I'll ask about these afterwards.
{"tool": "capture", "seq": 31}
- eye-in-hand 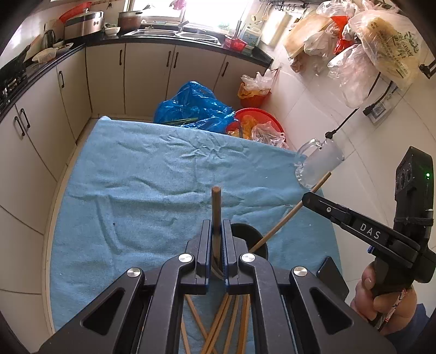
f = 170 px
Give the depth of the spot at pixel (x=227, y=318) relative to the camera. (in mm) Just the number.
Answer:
220
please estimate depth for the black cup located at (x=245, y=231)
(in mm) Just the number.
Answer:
227
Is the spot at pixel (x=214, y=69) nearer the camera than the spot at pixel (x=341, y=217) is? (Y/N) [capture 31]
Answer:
N
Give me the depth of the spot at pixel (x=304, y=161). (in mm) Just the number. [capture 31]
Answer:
455
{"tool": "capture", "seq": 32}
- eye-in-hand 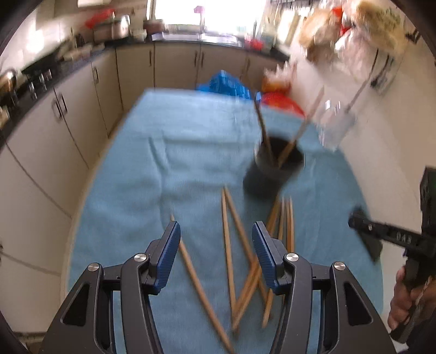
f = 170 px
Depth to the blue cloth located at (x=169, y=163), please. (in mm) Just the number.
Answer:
312
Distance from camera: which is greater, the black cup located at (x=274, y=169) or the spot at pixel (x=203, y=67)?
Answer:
spot at pixel (x=203, y=67)
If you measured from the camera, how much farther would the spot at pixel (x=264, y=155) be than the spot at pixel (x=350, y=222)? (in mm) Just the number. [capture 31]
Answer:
367
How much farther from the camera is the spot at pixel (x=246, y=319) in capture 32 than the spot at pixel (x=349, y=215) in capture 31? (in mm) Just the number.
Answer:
69
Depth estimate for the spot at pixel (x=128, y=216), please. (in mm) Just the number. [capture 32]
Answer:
237
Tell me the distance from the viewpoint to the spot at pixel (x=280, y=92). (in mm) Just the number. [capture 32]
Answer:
1065
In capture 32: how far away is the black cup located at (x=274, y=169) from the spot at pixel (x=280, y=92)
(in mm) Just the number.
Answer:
1127
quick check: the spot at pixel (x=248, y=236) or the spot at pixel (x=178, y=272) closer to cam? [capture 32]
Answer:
spot at pixel (x=178, y=272)
